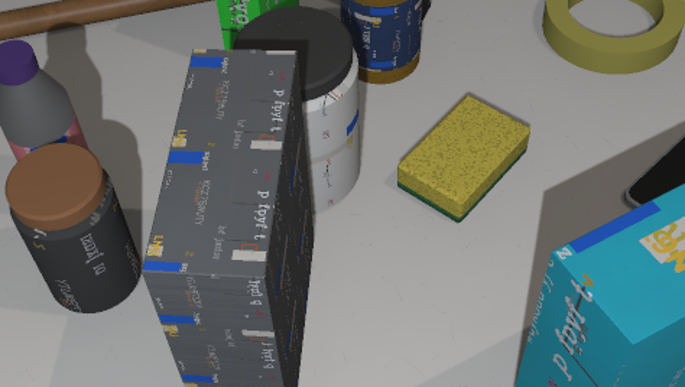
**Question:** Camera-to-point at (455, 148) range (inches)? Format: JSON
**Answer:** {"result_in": 28.4}

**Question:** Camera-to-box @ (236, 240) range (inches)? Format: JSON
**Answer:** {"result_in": 18.7}

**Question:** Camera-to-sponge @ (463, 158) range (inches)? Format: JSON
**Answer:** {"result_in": 28.2}

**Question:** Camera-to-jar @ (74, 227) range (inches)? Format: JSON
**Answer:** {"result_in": 23.4}

